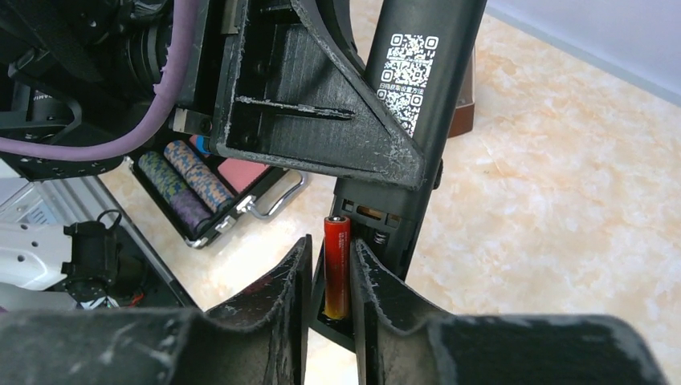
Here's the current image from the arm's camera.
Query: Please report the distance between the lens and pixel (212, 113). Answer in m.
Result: 0.149 m
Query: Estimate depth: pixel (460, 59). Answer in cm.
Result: 12.3 cm
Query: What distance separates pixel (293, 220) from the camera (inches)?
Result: 21.2 in
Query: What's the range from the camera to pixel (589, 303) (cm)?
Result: 43.5 cm
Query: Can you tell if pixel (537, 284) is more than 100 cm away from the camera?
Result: no
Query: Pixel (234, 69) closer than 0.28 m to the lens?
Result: yes
